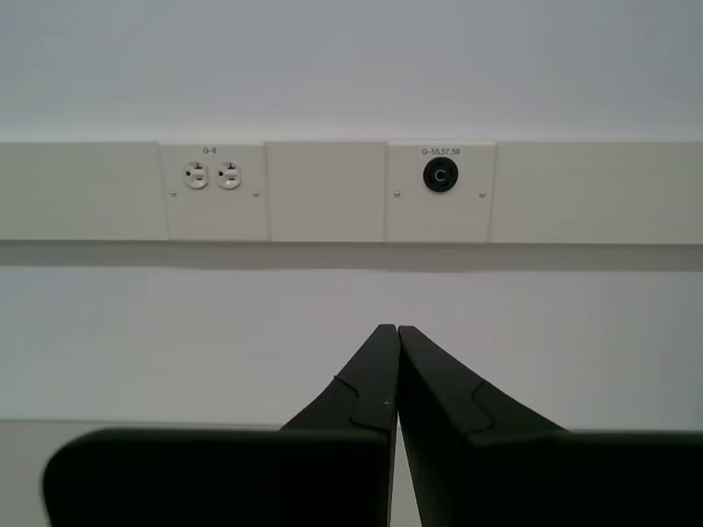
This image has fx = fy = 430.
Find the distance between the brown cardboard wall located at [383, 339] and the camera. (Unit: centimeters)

No brown cardboard wall in this image.

